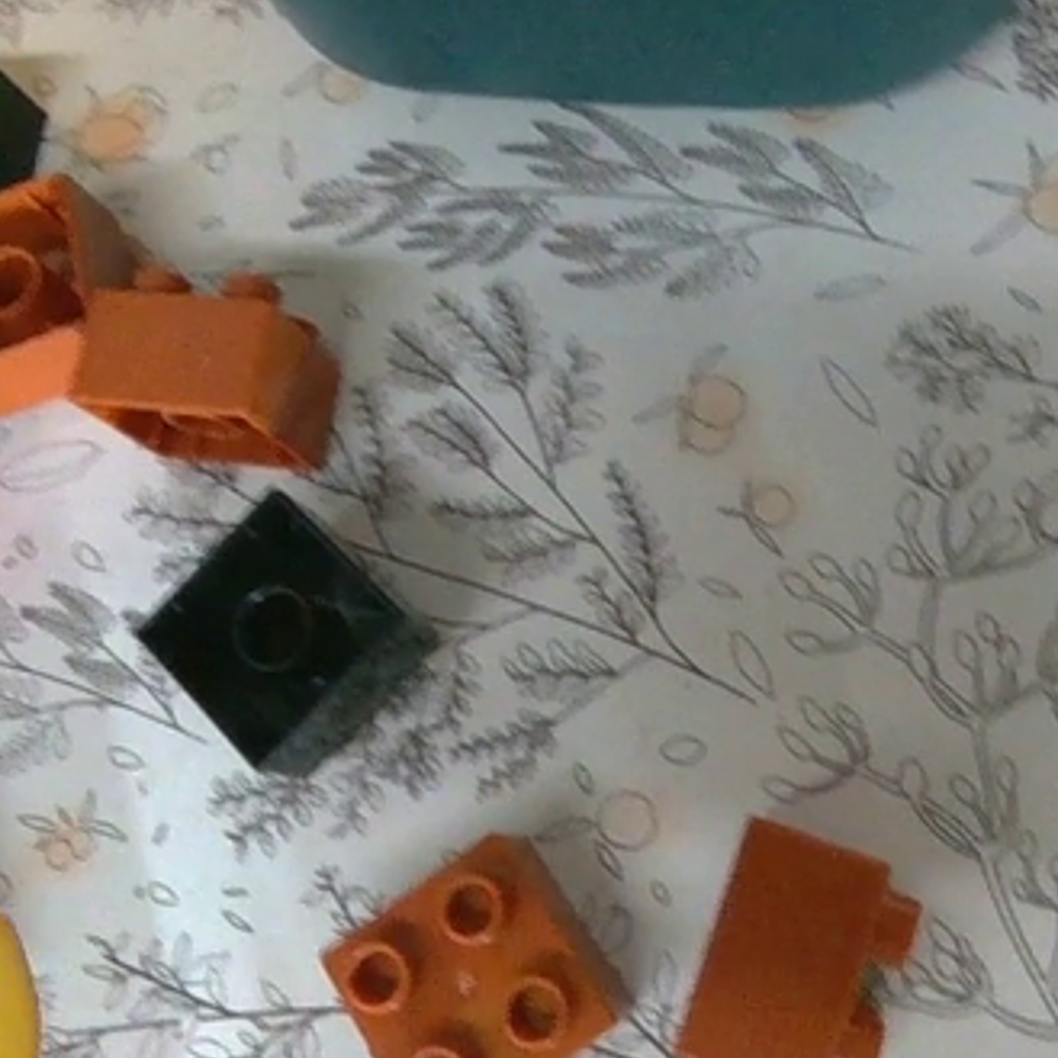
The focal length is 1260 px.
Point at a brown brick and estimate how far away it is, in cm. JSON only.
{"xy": [477, 982], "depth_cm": 17.3}
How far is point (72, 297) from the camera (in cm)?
22.3
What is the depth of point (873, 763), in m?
0.191
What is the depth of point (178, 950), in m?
0.202
